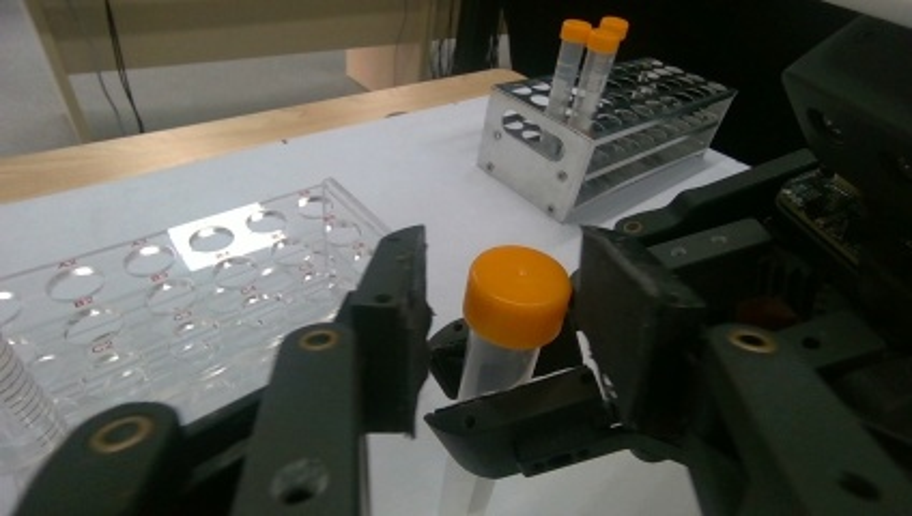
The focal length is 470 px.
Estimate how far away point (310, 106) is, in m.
0.506
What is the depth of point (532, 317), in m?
0.091
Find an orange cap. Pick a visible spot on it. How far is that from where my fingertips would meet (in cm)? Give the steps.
Where the fingertips would meet: at (497, 266), depth ~ 11.2 cm
Orange cap: at (517, 291), depth ~ 9.3 cm
Ahead = object depth - fingertip depth = 9.3 - 11.2 = -1.9 cm
Right of the fingertips ~ 0.2 cm
Down from the fingertips ~ 0.5 cm
Total distance = sqrt(ahead**2 + right**2 + down**2) = sqrt((-1.9)**2 + 0.2**2 + 0.5**2) = 2.0 cm
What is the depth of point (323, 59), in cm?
247.5
